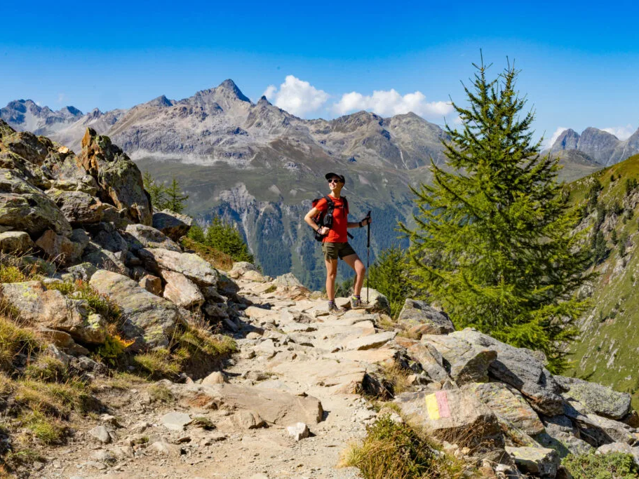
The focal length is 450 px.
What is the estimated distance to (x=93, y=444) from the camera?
19.6ft

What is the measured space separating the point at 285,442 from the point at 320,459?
819mm

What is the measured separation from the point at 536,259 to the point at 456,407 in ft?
41.7

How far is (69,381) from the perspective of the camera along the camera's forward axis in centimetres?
692

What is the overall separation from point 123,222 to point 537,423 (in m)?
15.7

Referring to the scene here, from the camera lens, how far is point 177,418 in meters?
7.04

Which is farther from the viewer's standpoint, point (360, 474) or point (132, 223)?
point (132, 223)

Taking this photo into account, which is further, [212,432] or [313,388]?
[313,388]

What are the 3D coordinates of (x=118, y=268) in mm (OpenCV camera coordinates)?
(-5846, 839, 13076)

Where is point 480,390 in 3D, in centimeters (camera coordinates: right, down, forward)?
(362, 338, 991)

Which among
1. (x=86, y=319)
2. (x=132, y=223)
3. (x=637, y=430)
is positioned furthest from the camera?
(x=132, y=223)

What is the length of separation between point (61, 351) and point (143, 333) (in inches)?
81.9

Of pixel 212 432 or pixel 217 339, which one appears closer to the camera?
pixel 212 432

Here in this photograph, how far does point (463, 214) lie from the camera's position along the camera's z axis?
1859cm

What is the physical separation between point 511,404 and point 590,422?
13.4ft

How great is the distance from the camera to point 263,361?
10.8 metres

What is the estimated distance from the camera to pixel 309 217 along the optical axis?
44.4ft

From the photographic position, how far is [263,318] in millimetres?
15475

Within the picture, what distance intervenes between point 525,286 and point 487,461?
1262cm

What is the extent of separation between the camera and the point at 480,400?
24.9ft

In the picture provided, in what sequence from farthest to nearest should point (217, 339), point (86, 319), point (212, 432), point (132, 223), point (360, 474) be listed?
point (132, 223) → point (217, 339) → point (86, 319) → point (212, 432) → point (360, 474)

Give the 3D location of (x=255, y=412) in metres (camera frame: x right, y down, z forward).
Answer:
(-1.06, 2.86, 7.41)

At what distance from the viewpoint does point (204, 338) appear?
10647 millimetres
